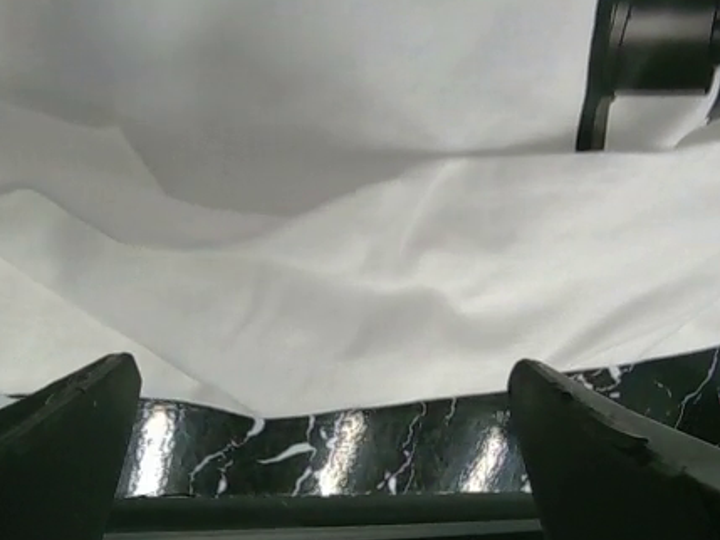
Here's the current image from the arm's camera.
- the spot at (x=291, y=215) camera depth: 21 centimetres
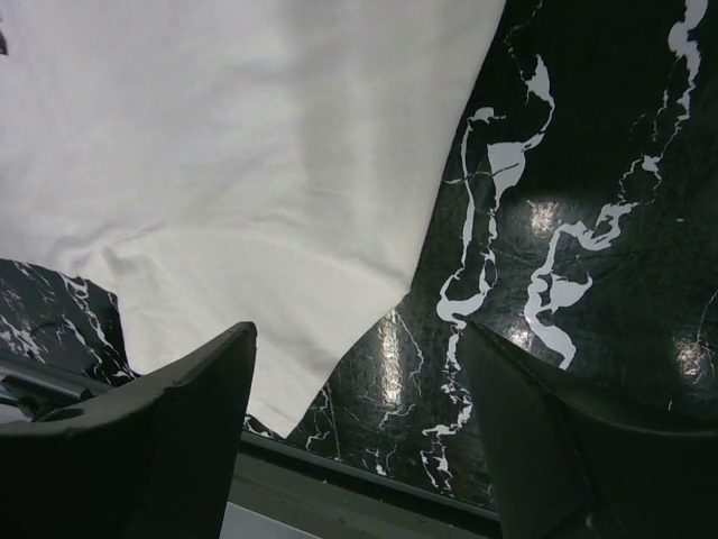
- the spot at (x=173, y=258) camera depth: 26 centimetres
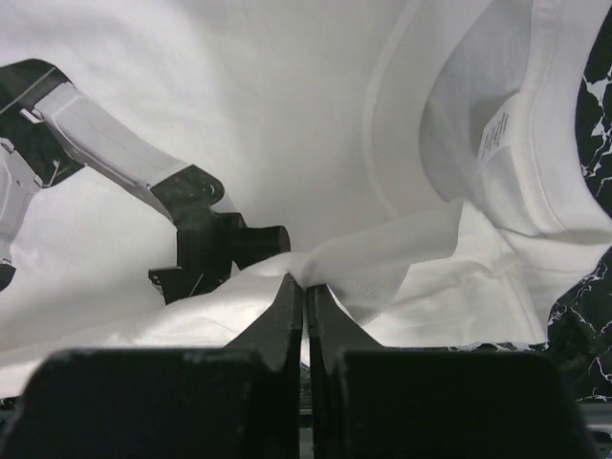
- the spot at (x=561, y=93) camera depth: 16 centimetres
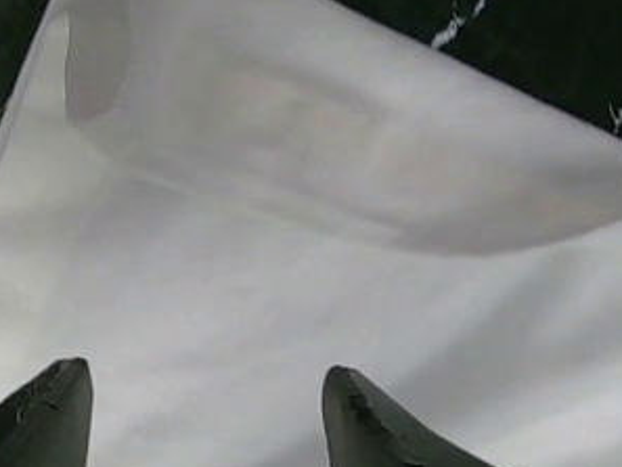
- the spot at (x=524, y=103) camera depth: 20 centimetres
